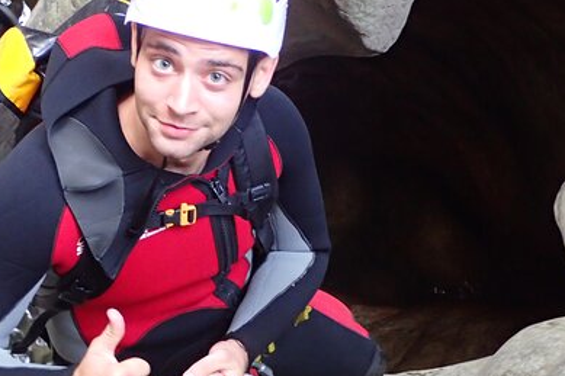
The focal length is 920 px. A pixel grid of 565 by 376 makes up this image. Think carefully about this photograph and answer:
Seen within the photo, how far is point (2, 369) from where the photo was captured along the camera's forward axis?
5.24ft

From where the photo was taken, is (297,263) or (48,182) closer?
(48,182)

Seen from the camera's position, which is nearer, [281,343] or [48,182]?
[48,182]

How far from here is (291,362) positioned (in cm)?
226

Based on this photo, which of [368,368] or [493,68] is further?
[493,68]

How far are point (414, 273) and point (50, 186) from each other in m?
5.16

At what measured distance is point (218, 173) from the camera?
1.79m

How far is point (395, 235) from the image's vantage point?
6.78 metres

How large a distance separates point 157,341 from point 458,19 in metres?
4.00

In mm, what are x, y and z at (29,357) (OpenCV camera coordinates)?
(-1034, 695, 3761)

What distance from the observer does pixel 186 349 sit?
203 cm

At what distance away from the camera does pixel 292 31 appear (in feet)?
13.2

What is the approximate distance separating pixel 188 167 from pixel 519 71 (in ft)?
13.2

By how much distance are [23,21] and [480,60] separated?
9.59 ft

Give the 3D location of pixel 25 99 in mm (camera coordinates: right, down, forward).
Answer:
(-566, -195, 2002)

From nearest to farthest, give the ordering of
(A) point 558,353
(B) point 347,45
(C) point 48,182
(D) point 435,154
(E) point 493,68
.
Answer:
(C) point 48,182 → (A) point 558,353 → (B) point 347,45 → (E) point 493,68 → (D) point 435,154

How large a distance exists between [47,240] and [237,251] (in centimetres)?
46

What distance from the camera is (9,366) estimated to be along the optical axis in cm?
161

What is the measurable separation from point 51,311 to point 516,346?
1.05 meters

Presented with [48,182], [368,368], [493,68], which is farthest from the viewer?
[493,68]

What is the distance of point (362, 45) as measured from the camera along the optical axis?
141 inches

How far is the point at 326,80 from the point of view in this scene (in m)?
6.43

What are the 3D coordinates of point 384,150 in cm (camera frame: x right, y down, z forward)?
(76, -29, 694)
